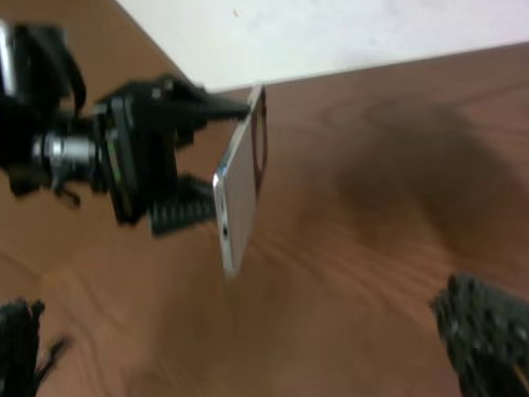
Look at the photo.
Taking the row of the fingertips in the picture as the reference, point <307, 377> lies below it.
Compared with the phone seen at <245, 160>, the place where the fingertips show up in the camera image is lower.
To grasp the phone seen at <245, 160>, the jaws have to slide right.
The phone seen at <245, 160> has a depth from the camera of 0.262 m.
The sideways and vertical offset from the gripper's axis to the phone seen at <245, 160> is 0.013 m right and 0.031 m down.
